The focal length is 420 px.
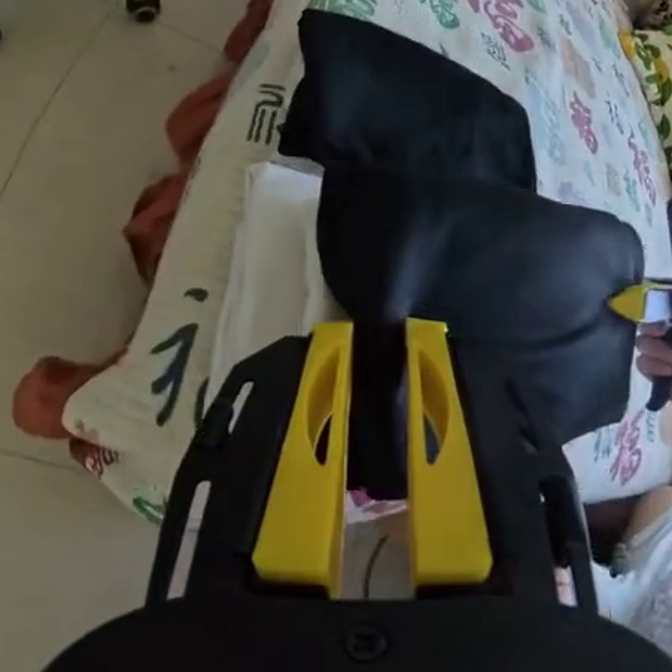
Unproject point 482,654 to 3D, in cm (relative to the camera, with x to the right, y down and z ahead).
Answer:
(1.8, 4.2, 4.4)

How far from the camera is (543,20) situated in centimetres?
61.4

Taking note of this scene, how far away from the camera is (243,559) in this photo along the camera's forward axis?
6.6 centimetres

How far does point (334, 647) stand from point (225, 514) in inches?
1.29

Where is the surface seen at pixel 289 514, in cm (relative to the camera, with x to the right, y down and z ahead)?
(-0.9, 3.2, 7.2)

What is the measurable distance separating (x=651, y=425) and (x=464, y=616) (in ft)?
3.242

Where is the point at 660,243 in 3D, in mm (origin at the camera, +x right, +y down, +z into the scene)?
(791, -220, 812)

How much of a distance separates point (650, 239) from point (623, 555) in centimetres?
71.5

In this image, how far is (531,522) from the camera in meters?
0.065

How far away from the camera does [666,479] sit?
0.839 metres

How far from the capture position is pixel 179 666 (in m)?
0.045

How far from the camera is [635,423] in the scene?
692 millimetres

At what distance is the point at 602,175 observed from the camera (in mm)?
667

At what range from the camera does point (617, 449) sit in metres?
0.664

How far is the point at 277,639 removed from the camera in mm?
49
